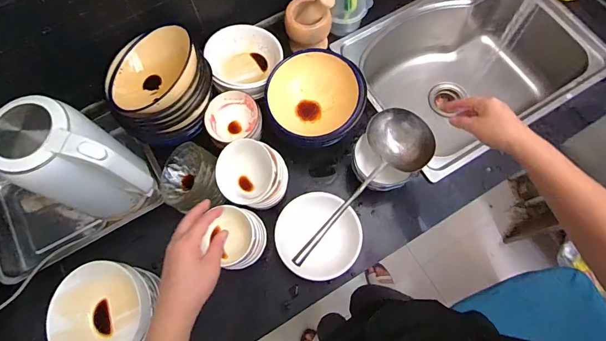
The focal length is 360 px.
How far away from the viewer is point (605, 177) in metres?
1.265

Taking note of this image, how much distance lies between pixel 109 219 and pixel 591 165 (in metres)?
1.513

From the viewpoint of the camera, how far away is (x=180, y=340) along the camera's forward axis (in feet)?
1.285

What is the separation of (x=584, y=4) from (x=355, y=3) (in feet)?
2.028

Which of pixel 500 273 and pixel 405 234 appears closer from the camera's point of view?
pixel 405 234

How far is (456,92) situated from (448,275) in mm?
720

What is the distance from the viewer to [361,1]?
829 mm

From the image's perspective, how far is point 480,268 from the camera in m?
1.385

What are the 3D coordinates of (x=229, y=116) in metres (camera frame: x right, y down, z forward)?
(-0.154, -0.114, 0.765)

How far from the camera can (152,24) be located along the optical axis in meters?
0.720

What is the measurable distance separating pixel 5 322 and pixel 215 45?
653mm

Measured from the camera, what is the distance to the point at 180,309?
1.310 ft

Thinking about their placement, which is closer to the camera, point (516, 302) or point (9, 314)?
point (9, 314)

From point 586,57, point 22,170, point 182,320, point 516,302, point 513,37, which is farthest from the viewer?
point 516,302

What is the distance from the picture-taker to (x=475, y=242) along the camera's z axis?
1.413 metres

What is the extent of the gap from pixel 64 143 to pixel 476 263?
138.8 cm

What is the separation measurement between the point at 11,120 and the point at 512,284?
1.367 meters

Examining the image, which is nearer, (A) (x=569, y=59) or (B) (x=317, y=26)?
(B) (x=317, y=26)

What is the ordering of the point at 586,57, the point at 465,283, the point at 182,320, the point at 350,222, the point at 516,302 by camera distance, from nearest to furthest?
1. the point at 182,320
2. the point at 350,222
3. the point at 586,57
4. the point at 516,302
5. the point at 465,283

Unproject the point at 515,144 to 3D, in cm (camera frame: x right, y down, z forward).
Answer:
(27.9, -3.4, 47.6)

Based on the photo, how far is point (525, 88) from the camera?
41.54 inches

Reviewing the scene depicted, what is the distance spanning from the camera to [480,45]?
1092mm

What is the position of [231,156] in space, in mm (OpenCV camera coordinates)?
(-132, -26, 673)
